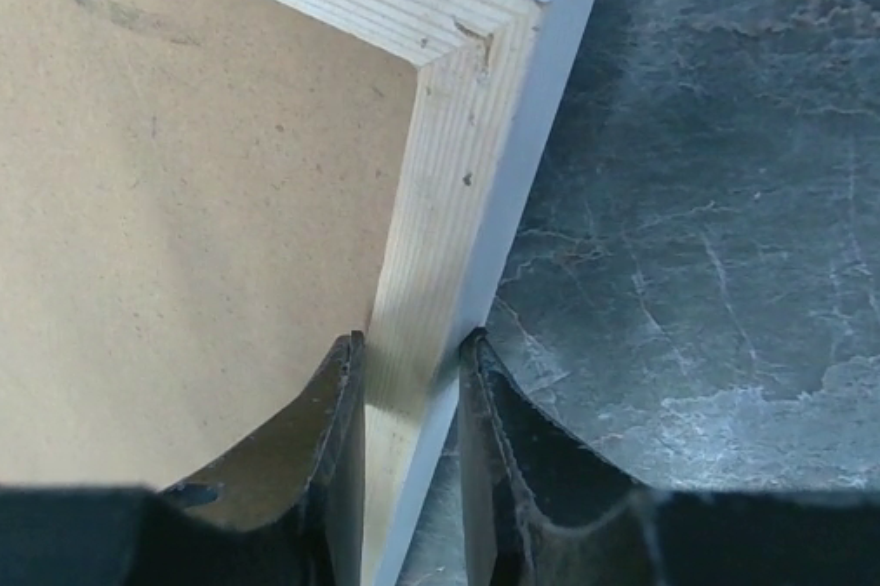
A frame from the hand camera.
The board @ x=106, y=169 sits 9.5 centimeters from the gripper's fingertips.
